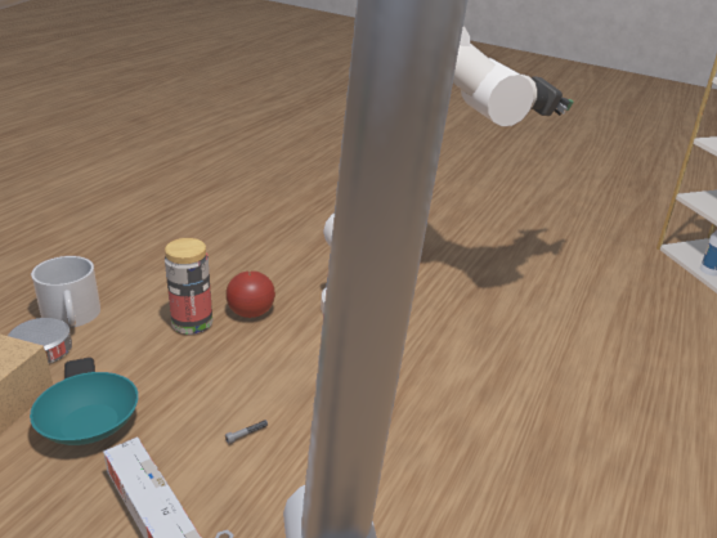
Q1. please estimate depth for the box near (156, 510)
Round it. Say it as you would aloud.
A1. Thirty-two inches

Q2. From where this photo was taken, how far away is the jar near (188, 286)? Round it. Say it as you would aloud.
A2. Forty-four inches

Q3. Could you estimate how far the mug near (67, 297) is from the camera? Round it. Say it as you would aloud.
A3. Forty-four inches

